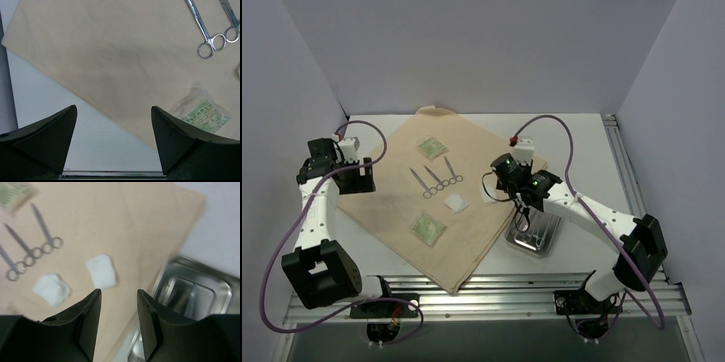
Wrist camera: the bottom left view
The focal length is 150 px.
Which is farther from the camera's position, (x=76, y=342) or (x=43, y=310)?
(x=43, y=310)

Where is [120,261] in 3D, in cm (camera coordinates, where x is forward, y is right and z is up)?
(32.1, 0.3, 2.1)

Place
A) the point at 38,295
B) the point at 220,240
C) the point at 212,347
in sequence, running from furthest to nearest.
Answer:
the point at 38,295, the point at 220,240, the point at 212,347

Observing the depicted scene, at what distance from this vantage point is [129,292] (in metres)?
0.313

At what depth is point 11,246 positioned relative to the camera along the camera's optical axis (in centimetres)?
35.7

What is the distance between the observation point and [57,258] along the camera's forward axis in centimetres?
34.0

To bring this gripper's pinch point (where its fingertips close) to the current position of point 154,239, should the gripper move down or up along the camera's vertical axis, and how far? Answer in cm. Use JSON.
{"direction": "up", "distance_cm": 8.7}

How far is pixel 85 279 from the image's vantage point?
1.072 feet

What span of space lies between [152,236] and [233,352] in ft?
1.010

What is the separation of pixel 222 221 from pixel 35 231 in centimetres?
42.1

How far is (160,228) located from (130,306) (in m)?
0.179

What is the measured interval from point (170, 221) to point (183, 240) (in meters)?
0.050

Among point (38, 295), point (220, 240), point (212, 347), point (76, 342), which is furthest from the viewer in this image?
point (38, 295)

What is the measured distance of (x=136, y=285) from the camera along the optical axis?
0.312 meters

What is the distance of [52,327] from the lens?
45 mm

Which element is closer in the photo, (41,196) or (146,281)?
(146,281)

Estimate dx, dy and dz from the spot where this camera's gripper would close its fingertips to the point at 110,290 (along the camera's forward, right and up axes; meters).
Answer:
(0.169, -0.016, -0.021)

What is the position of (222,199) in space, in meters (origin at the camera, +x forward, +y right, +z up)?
(0.311, 0.219, 0.154)

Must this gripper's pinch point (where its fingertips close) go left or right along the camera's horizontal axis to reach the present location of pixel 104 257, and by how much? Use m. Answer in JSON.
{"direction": "left", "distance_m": 0.028}

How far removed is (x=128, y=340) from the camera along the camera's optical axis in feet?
1.002

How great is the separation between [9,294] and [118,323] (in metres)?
0.267

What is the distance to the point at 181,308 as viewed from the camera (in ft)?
0.996

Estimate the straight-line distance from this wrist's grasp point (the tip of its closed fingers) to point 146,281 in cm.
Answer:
17.2

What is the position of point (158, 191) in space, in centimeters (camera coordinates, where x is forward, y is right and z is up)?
(32.6, 8.8, 17.9)

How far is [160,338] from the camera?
6.2 centimetres

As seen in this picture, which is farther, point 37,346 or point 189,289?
point 189,289

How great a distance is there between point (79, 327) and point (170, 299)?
26.7 centimetres
